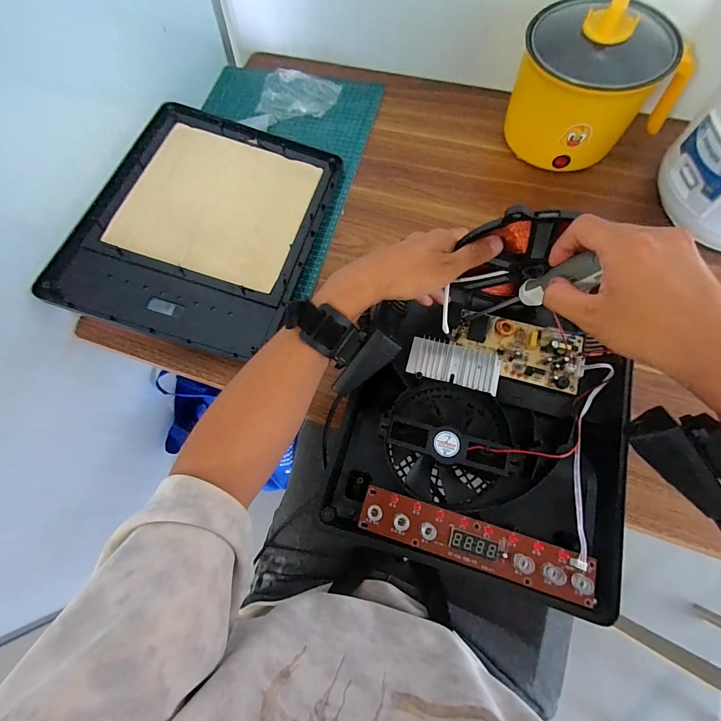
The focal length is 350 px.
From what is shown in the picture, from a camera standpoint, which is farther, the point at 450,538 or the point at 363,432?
the point at 363,432

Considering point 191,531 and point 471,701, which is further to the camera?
point 471,701

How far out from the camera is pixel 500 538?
321 mm

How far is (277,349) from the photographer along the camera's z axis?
0.287m

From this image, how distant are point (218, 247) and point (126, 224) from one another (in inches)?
4.88

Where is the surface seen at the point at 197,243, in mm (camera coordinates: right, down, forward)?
(-212, -152, 458)

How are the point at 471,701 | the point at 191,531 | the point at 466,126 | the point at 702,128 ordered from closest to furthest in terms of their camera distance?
1. the point at 191,531
2. the point at 471,701
3. the point at 702,128
4. the point at 466,126

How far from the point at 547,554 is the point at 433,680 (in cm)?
14.6

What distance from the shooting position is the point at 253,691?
0.228 metres

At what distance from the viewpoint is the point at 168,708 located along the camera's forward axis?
0.596 ft

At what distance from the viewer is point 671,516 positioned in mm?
354

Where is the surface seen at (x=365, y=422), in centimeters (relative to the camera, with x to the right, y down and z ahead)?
(0.5, 6.7, 38.1)

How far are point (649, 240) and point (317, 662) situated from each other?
1.269 feet

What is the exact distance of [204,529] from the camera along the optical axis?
248 millimetres

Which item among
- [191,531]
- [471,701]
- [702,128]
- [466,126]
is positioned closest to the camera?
[191,531]

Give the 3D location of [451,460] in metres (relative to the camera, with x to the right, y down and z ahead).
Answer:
(0.090, 0.099, 0.348)

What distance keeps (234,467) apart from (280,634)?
14.6 centimetres

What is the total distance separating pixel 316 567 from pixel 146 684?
332mm

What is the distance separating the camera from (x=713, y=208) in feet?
1.346

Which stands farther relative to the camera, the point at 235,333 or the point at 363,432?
the point at 235,333

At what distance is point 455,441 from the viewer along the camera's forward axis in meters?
0.355

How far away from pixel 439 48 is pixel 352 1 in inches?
6.13

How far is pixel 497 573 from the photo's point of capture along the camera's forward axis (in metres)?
0.312
